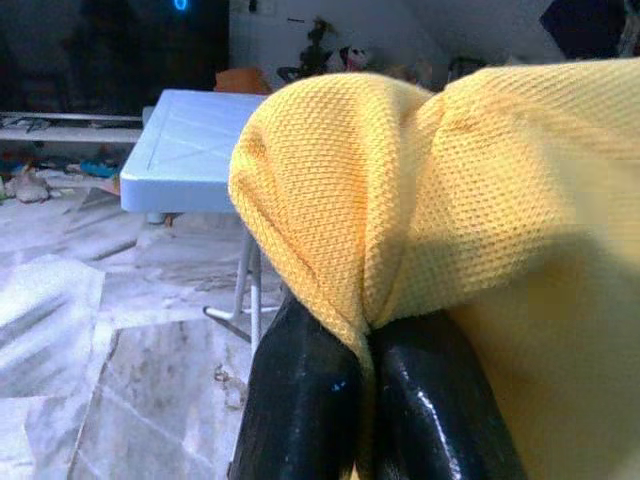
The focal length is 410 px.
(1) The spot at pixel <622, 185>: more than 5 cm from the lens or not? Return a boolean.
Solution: True
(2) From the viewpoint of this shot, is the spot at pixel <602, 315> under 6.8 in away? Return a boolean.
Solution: True
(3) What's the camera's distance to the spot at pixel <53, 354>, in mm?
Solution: Approximately 1058 mm.
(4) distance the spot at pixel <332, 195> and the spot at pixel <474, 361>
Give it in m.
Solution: Approximately 0.035 m.
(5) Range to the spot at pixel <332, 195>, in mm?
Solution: Approximately 65 mm.
